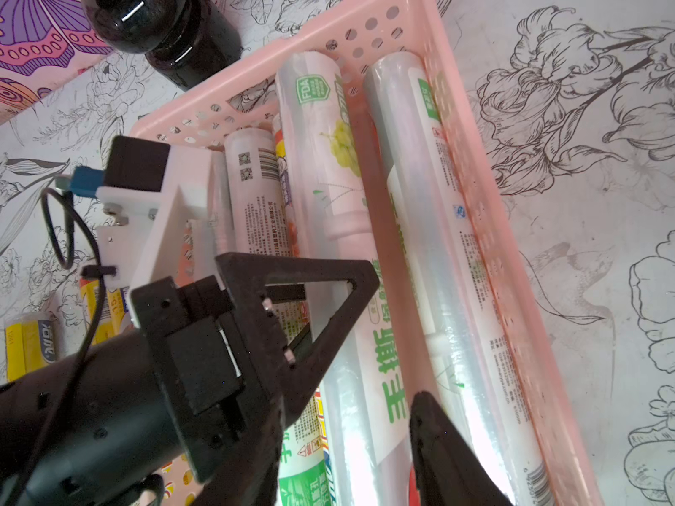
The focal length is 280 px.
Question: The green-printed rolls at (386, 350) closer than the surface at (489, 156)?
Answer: Yes

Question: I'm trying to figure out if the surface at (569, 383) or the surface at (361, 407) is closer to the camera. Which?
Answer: The surface at (361, 407)

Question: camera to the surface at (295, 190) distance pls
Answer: 0.177 m

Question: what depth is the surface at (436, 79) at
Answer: 0.183 m

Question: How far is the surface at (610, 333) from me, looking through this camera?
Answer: 0.175 m

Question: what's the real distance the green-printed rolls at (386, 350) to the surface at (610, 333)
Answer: 0.151 m

